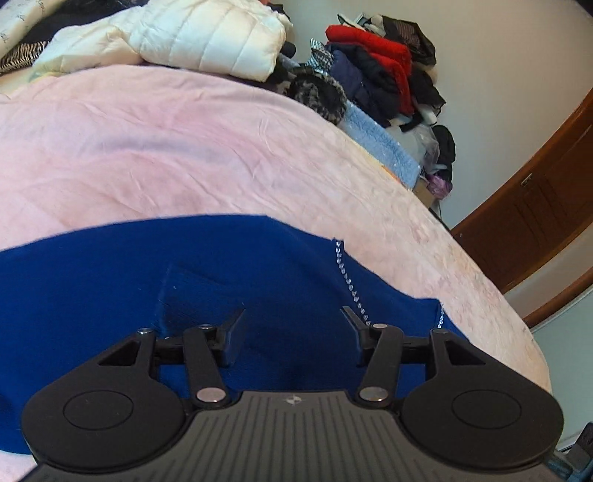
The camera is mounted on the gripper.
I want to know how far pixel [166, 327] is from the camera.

153 millimeters

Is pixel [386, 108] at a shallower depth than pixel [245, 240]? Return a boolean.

false

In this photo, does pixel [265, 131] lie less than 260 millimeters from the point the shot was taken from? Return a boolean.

false

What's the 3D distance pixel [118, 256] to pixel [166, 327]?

60 millimeters

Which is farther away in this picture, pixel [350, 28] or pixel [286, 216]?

pixel [350, 28]

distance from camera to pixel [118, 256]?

162 millimeters

